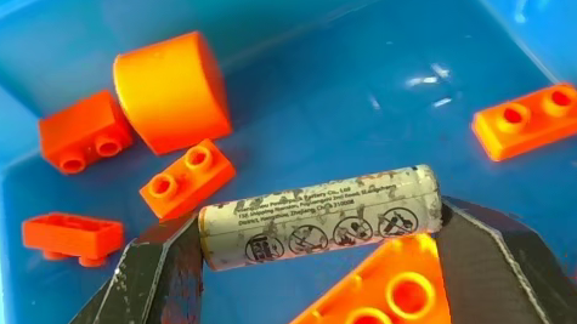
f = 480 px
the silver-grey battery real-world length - 1.9 in
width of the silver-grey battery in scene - 0.5 in
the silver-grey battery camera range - 3.7 in
